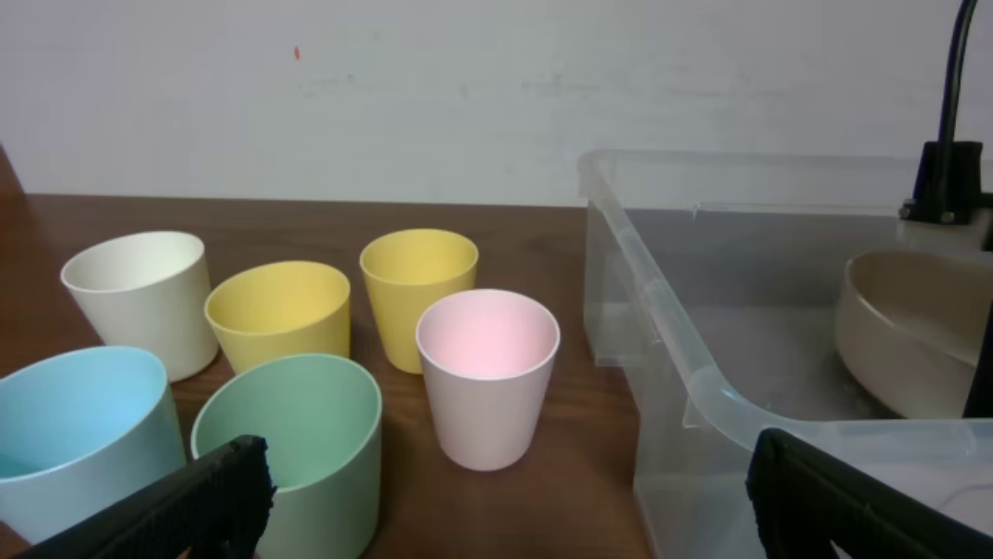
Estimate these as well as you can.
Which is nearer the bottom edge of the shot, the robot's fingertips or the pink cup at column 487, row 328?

The robot's fingertips

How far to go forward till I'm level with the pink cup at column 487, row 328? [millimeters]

190 millimetres

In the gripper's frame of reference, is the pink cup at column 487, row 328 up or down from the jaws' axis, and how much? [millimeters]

Down: 87 millimetres

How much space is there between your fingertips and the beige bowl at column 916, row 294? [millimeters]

361 millimetres

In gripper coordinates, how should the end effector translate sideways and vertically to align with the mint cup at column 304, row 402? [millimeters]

Left: 98 millimetres, then down: 94 millimetres

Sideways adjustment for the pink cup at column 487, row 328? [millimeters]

Left: 7 millimetres

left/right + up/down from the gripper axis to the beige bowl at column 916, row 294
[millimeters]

Right: 274 millimetres, then down: 80 millimetres

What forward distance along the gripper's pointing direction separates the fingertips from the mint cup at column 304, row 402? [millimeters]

129 millimetres

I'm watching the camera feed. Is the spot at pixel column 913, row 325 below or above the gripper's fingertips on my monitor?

Above

